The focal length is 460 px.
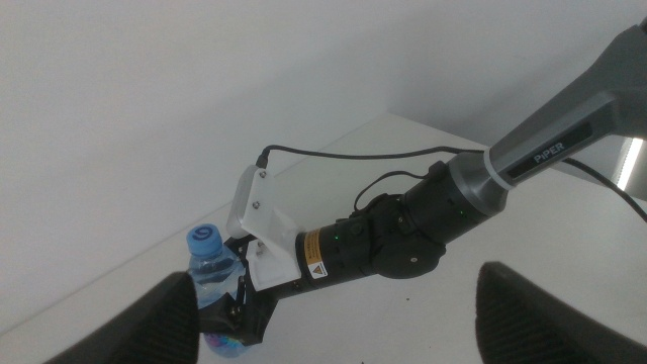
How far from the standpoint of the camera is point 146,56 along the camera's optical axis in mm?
560

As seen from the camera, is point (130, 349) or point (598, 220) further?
point (598, 220)

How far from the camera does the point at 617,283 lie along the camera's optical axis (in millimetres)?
537

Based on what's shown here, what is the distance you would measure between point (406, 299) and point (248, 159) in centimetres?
34.3

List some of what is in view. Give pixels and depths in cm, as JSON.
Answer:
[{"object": "bottle", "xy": [209, 271], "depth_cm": 43.7}]

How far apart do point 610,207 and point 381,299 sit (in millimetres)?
349

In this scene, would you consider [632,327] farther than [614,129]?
Yes

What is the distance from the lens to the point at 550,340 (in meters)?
0.084

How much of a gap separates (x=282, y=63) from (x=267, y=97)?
0.188ft

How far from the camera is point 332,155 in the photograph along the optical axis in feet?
2.665

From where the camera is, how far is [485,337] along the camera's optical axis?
4.43 inches

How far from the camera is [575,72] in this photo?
0.778 metres

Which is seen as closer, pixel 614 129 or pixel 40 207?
pixel 614 129

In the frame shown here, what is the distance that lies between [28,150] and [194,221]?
257mm

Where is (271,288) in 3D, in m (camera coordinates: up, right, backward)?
(-0.100, -0.055, -0.436)

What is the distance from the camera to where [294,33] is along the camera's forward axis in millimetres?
695

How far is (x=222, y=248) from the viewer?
43.9 cm

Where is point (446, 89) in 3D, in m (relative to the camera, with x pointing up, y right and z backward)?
(0.211, 0.261, -1.019)
